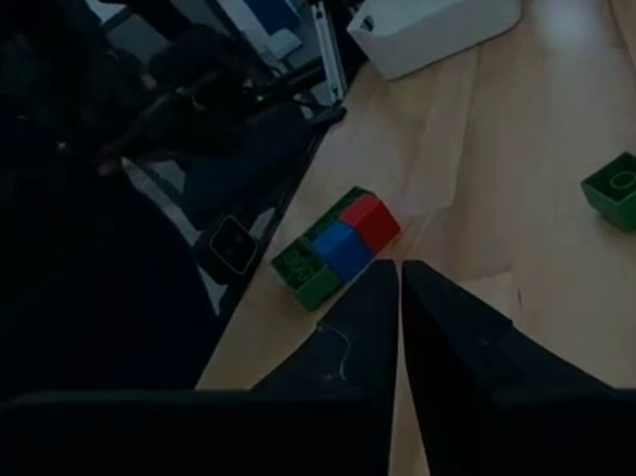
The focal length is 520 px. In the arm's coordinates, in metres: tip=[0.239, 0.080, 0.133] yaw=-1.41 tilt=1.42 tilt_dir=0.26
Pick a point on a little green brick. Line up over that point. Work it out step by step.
Little green brick: at (625, 187)
Where the gripper would land: below the image
Offset right in the image ≈ 0.077 m
Offset up in the image ≈ 0.152 m
Image right, in the arm's axes = (cos(yaw), sin(yaw)) = (cos(-1.41), sin(-1.41)) = (0.160, -0.987)
Image up, in the arm's axes = (-sin(yaw), cos(yaw)) = (0.987, 0.160)
Move = offset right × image right + offset up × image up = 0.077 × (0.160, -0.987) + 0.152 × (0.987, 0.160) = (0.162, -0.052) m
Target = tip + move = (0.239, 0.080) + (0.162, -0.052) = (0.401, 0.028) m
Distance to move = √(0.162² + (-0.052)²) = 0.170 m
Already lined up (within 0.02 m)? 0.170 ≥ 0.02, so no
